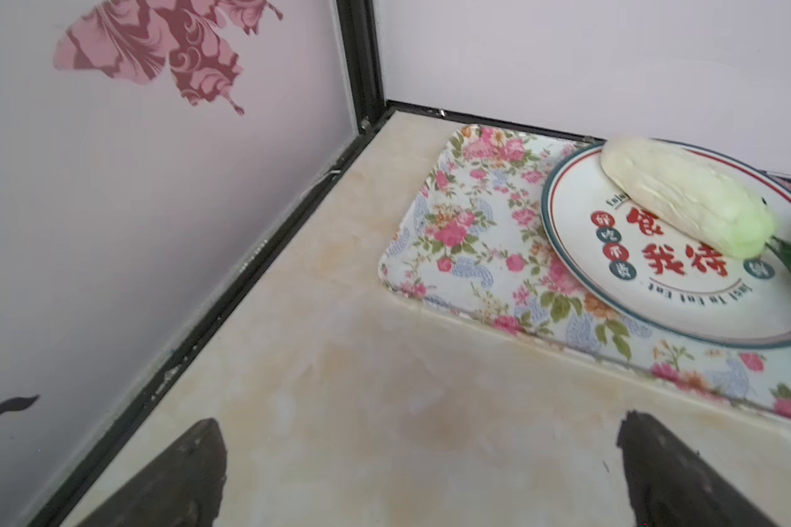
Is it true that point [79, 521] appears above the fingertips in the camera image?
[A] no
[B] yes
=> A
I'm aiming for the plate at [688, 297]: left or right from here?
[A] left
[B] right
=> B
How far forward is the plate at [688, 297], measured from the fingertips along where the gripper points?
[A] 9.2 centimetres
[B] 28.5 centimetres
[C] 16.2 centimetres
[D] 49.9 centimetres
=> C
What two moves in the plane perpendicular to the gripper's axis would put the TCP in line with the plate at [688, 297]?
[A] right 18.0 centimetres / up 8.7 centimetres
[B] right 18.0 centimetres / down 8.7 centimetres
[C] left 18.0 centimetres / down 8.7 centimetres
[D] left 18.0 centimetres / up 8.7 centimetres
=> B
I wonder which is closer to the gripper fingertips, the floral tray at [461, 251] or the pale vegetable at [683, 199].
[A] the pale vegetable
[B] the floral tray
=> B
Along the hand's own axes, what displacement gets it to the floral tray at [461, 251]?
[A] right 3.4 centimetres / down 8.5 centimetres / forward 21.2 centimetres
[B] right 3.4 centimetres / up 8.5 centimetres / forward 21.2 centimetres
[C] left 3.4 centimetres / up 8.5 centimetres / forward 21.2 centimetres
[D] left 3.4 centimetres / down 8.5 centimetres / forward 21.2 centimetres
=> A
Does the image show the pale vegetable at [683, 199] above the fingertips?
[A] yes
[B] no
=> A
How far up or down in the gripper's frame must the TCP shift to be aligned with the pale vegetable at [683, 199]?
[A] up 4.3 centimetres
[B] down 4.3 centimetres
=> B
